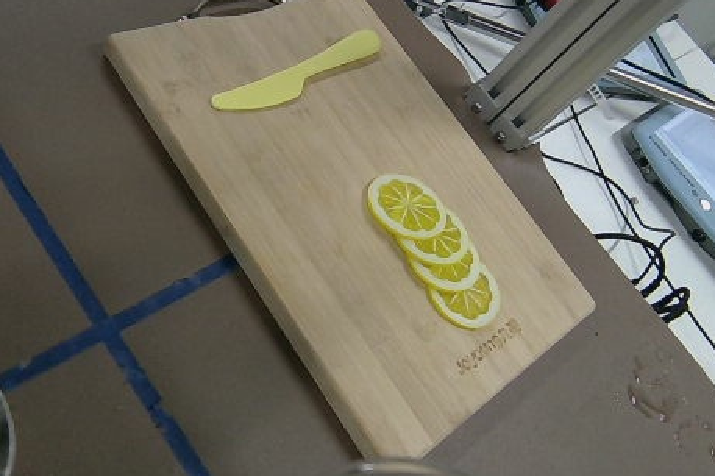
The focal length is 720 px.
From the viewpoint of this photo, the bamboo cutting board is forty-eight centimetres away.
Side to side, the width of the bamboo cutting board is about thirty-two centimetres.
